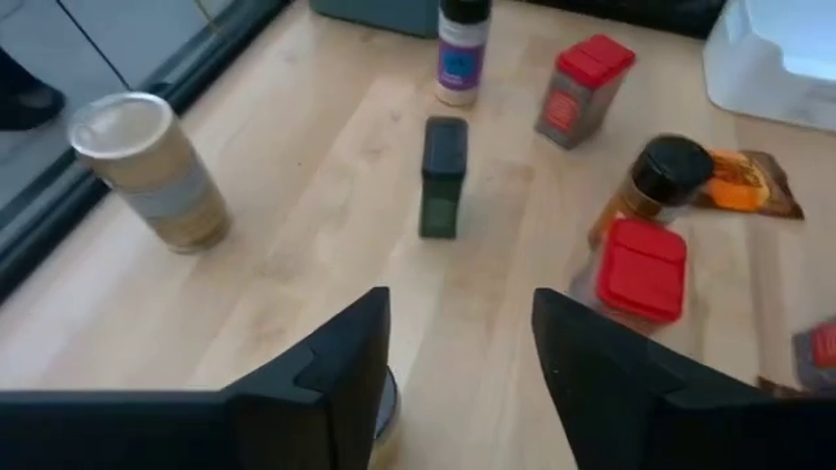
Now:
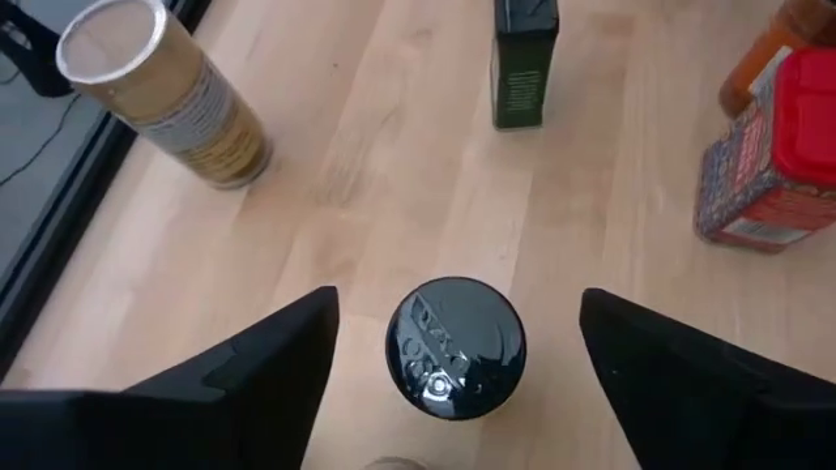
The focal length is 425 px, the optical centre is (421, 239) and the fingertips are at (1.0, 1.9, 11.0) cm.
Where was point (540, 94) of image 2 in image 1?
[453, 217]
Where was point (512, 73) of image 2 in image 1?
[431, 199]
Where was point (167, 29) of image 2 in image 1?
[169, 128]
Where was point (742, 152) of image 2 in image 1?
[589, 280]
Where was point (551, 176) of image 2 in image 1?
[458, 281]
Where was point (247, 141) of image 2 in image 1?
[210, 216]
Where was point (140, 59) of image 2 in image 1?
[142, 146]
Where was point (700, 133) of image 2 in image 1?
[573, 260]
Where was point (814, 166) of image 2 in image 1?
[619, 299]
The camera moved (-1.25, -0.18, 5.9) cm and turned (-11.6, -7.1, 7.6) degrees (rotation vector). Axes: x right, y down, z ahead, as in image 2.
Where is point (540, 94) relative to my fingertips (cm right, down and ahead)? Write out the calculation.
Match in image 1: (453, 217)
Lens distortion: small
Corrected for the turn = (453, 217) rotated by (11.6, 7.1, -7.6) degrees = (499, 120)
Disparity in x = 499 - 540 = -41 px
Pixels from centre = 499 - 421 = 78 px
Depth = (focal length * move right - pixels from centre * move ahead) / disparity = (425 * (-1.25) - 78 * 5.9) / (-41) = (-531.25 - 460.2) / (-41) = -991.45 / (-41) = 24.2 cm
Right of the camera = (x - centre x) * depth / focal length = (540 - 421) * 24.2 / 425 = 6.8 cm
Down from the camera = (y - centre y) * depth / focal length = (94 - 239) * 24.2 / 425 = -8.3 cm
From the fingertips = (right, down, depth) - fingertips = (6.8, -8.3, 24.2) - (1.0, 1.9, 11.0) = (5.8, -10.2, 13.2) cm
Would the fingertips close on that exact spot? no
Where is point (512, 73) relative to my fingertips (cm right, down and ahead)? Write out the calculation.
Match in image 1: (431, 199)
Lens distortion: small
Corrected for the turn = (431, 199) rotated by (11.6, 7.1, -7.6) degrees = (474, 104)
Disparity in x = 474 - 512 = -38 px
Pixels from centre = 474 - 421 = 53 px
Depth = (focal length * move right - pixels from centre * move ahead) / disparity = (425 * (-1.25) - 53 * 5.9) / (-38) = (-531.25 - 312.7) / (-38) = -843.95 / (-38) = 22.2 cm
Right of the camera = (x - centre x) * depth / focal length = (512 - 421) * 22.2 / 425 = 4.8 cm
Down from the camera = (y - centre y) * depth / focal length = (73 - 239) * 22.2 / 425 = -8.7 cm
From the fingertips = (right, down, depth) - fingertips = (4.8, -8.7, 22.2) - (1.0, 1.9, 11.0) = (3.8, -10.6, 11.2) cm
Would the fingertips close on that exact spot? no
